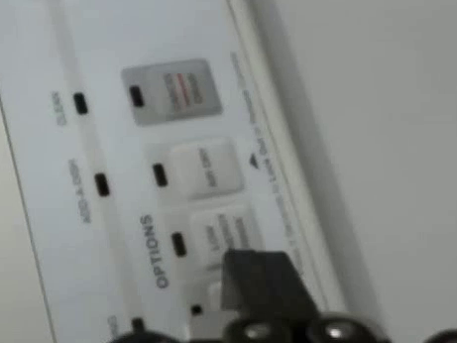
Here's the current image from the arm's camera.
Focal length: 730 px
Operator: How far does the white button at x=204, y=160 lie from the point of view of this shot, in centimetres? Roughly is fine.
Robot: About 19 centimetres.
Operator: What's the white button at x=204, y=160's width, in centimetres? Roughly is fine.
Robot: About 2 centimetres.
